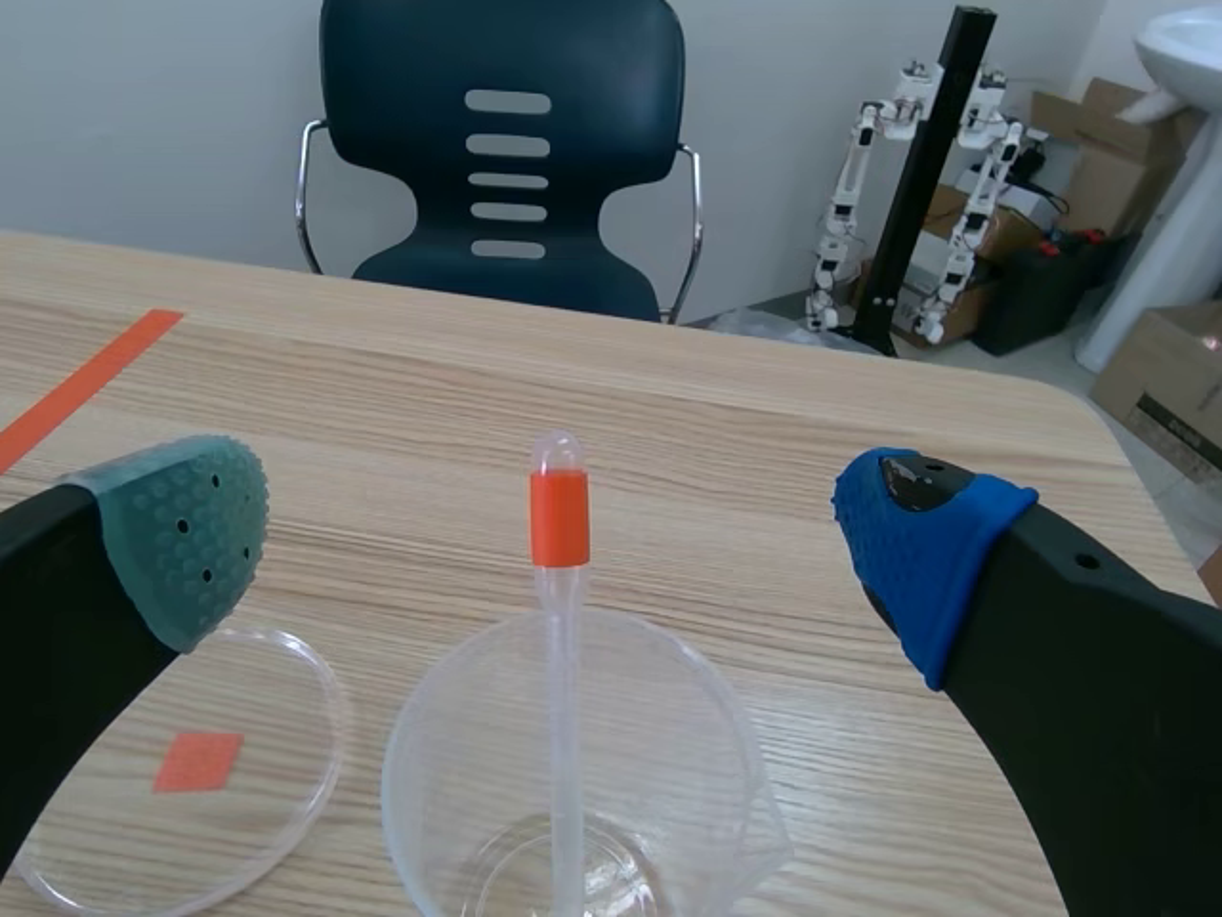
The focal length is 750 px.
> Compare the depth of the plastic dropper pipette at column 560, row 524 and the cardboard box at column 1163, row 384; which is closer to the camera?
The plastic dropper pipette
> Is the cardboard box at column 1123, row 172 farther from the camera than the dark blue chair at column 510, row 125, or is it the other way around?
The cardboard box
